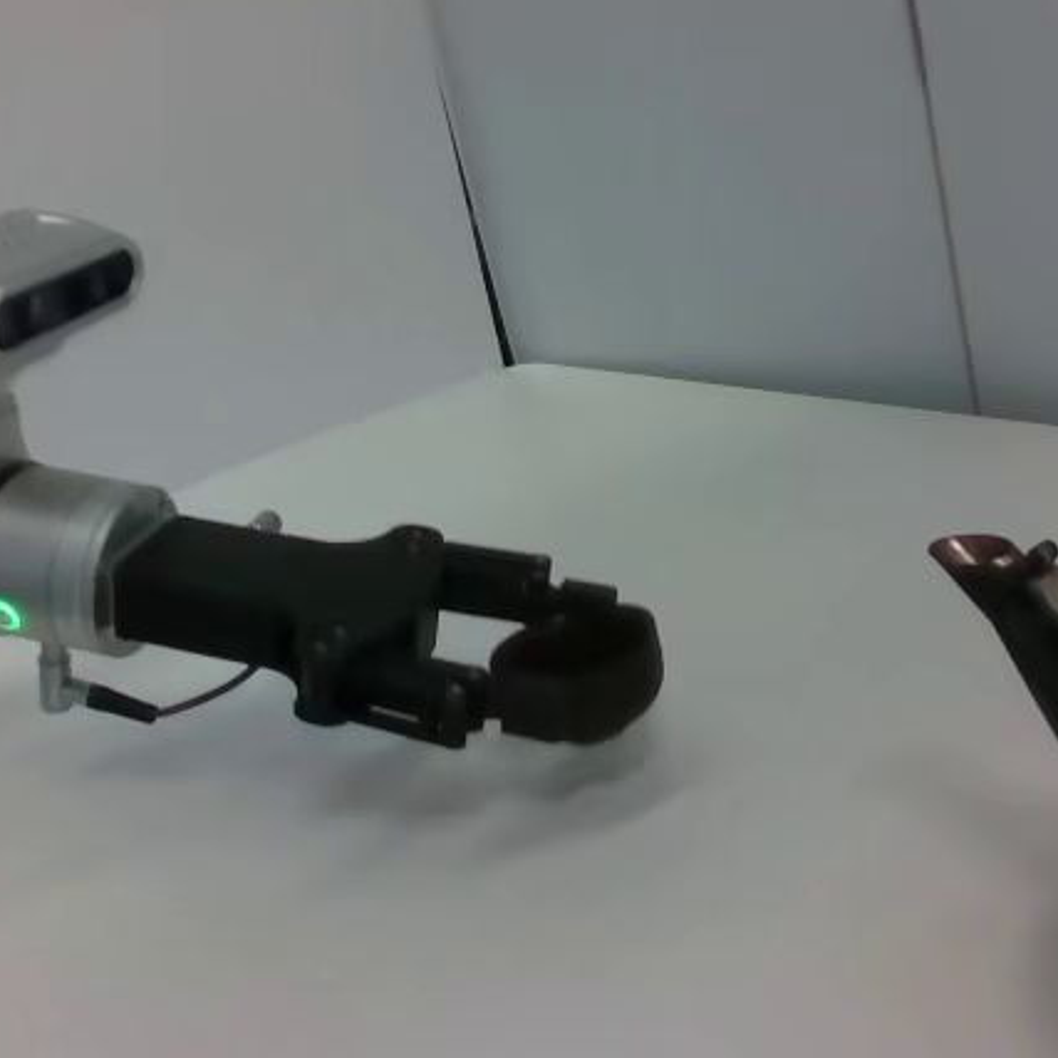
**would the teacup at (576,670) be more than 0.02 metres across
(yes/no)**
Yes.

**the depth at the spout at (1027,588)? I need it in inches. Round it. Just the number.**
13

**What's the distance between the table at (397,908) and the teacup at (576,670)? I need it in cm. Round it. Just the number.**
8

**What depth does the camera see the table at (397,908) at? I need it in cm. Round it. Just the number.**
41

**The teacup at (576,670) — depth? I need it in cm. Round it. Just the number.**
43

